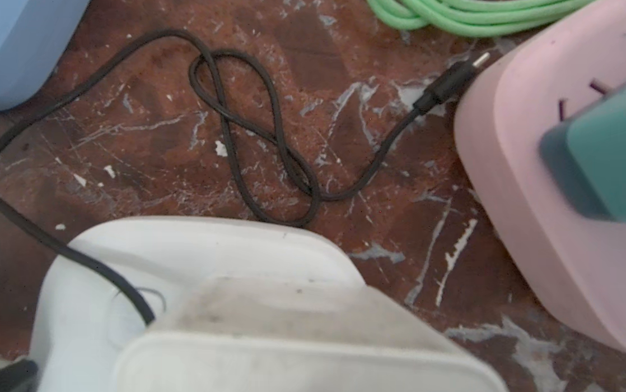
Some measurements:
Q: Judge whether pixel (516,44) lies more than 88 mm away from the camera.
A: yep
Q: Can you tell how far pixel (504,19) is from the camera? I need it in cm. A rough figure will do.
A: About 14 cm from the camera.
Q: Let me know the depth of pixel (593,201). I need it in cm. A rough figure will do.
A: 11 cm from the camera.
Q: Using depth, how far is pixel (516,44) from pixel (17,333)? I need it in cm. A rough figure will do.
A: They're about 21 cm apart.
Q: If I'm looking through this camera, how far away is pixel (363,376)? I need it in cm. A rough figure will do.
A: 6 cm or so.
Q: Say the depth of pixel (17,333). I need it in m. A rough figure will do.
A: Around 0.13 m.
